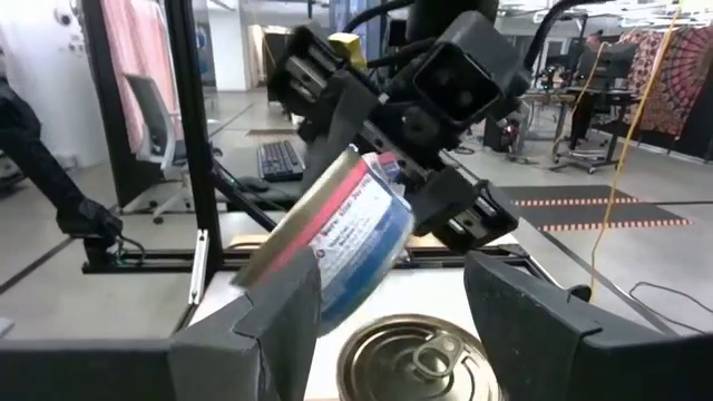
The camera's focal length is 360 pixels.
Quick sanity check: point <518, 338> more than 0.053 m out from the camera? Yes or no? yes
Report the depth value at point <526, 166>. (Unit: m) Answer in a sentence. The estimated depth of point <526, 166> from the camera is 4.767 m.
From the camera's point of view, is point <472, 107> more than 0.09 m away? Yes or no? yes
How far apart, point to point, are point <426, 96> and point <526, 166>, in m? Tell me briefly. Straight-line distance, point <426, 96> to point <526, 166>: 5.048 m.
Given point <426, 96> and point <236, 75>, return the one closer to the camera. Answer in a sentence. Of point <426, 96> and point <236, 75>, the camera is closer to point <426, 96>.
